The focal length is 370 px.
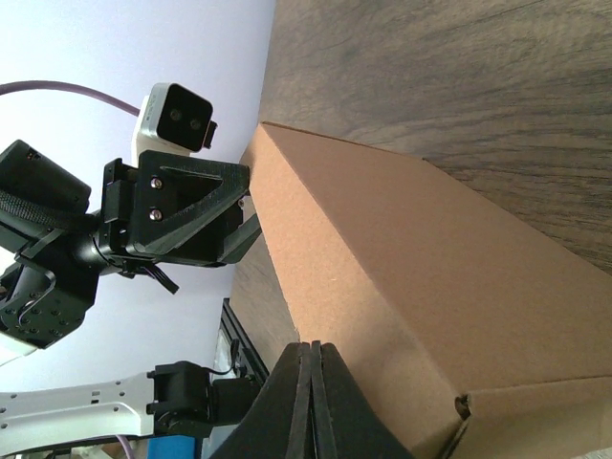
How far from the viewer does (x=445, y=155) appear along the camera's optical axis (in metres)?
0.264

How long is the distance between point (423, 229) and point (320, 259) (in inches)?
1.83

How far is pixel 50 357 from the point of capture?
2.329ft

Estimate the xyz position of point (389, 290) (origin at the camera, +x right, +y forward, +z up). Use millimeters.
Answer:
(23, 98, -16)

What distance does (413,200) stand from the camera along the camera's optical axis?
0.175 meters

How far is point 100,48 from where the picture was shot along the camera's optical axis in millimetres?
656

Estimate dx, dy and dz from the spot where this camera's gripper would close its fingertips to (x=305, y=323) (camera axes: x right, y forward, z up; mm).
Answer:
(-1, 23, 5)

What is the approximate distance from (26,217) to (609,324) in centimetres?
33.0

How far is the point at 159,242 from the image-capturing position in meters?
0.226

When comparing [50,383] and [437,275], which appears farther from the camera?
[50,383]

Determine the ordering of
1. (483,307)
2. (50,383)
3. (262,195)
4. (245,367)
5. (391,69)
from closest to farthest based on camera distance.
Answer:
(483,307) → (262,195) → (391,69) → (245,367) → (50,383)

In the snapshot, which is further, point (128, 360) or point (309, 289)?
point (128, 360)

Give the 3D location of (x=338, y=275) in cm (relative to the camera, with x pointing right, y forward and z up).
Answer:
(1.0, 11.3, -1.4)

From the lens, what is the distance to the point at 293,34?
23.16 inches

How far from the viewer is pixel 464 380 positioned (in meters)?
0.076

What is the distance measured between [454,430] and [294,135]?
0.181 metres

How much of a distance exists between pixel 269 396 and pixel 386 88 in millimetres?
326

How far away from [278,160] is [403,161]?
10.3cm

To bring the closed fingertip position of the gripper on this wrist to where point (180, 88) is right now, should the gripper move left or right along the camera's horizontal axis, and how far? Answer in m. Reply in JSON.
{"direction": "left", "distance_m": 0.092}

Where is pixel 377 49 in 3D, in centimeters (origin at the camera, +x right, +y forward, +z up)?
(7.1, 35.9, 17.4)

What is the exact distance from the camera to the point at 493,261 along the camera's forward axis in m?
0.137

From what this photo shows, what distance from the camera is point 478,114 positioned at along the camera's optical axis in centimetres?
24.1

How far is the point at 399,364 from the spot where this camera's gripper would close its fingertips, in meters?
0.023

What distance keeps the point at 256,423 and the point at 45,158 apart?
11.64 inches

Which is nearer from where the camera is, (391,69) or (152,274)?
(152,274)

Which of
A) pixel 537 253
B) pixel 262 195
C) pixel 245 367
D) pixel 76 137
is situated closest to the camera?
pixel 537 253

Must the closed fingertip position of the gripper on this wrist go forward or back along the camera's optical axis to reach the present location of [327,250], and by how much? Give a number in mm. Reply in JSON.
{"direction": "forward", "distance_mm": 28}
